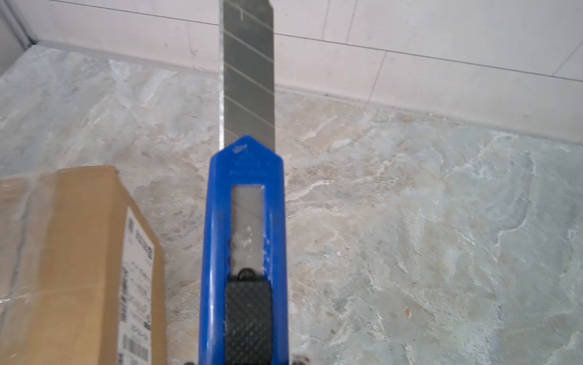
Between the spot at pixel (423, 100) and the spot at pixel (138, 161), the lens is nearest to the spot at pixel (138, 161).
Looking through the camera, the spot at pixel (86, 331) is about sixteen centimetres away.
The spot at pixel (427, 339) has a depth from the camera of thirty-four centimetres.
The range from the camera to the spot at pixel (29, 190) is twenty centimetres.
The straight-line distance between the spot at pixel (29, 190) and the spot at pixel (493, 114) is sixty-two centimetres.
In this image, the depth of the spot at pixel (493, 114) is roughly fifty-four centimetres.
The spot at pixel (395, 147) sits forty-nine centimetres from the camera.
